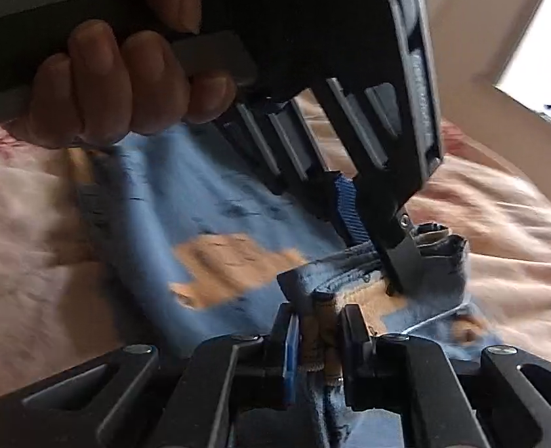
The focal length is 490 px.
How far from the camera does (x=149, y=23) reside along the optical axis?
14.6 centimetres

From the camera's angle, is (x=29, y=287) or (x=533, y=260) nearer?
(x=29, y=287)

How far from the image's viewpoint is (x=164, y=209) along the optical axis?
26.9 centimetres

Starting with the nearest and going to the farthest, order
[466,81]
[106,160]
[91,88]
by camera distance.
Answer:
[91,88]
[106,160]
[466,81]

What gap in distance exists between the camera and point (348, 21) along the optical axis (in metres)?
0.140

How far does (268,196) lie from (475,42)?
1672 mm

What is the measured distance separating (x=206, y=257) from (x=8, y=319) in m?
0.108

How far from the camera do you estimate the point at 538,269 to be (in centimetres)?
38.3

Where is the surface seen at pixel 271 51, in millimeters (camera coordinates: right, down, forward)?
(-2, -59, 161)

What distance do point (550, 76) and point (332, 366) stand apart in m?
2.014

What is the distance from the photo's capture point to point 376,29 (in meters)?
0.137

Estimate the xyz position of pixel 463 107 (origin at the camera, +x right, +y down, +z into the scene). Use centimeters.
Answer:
(69.9, -43.3, 170.2)

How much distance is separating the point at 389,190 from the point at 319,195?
0.047 metres

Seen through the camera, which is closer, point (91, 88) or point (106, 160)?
point (91, 88)

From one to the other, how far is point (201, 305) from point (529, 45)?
181.7 centimetres

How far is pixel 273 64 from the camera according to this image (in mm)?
165

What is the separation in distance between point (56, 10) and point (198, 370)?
0.113m

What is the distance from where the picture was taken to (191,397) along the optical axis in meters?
0.074

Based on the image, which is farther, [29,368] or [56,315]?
[56,315]

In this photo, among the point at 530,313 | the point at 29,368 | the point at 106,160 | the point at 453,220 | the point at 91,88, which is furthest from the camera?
the point at 453,220

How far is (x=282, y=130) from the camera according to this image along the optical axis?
21.7 cm

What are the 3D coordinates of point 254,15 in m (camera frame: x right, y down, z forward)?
(-0.008, -0.070, 0.155)

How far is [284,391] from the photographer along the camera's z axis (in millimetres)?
94
